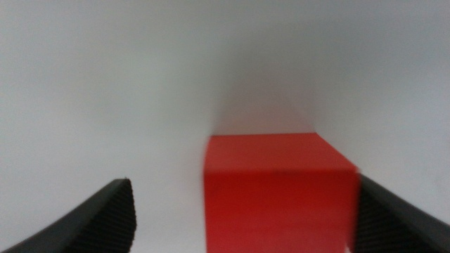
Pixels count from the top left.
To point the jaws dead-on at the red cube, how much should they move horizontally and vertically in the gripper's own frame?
14 mm to the right; 16 mm up

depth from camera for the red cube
~109 mm

